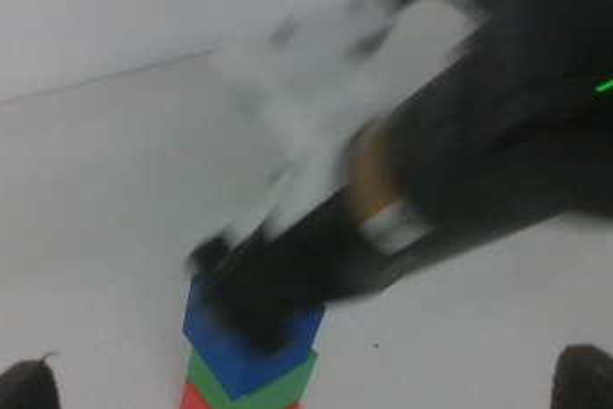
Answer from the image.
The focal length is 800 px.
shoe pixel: No shoe visible
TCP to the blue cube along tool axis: 21.9cm
